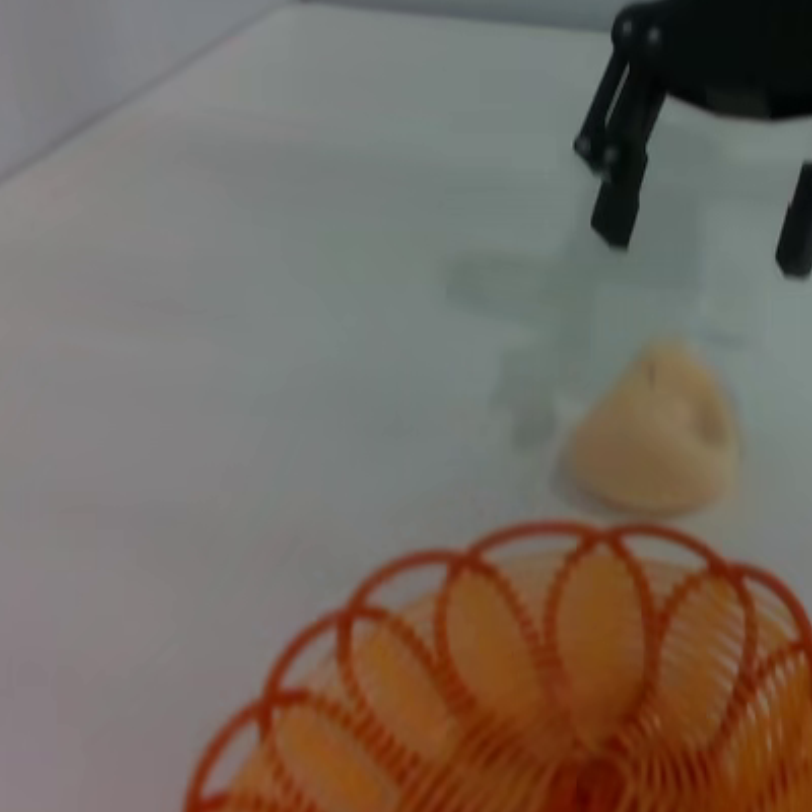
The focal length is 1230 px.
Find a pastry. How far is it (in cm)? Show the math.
Pixel: (656, 435)
Opposite edges: (609, 506), (719, 379)
Size in the image = √((719 − 609)² + (506 − 379)²) = 168 px
True size ≈ 5.7 cm
Depth = focal length × true size ÷ size in the image = 1230 × 5.7 ÷ 168 = 41.7 cm
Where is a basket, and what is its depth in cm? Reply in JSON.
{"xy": [559, 697], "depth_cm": 32.3}
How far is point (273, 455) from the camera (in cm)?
43.7
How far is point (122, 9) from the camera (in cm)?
68.6
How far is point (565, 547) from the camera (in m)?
0.35
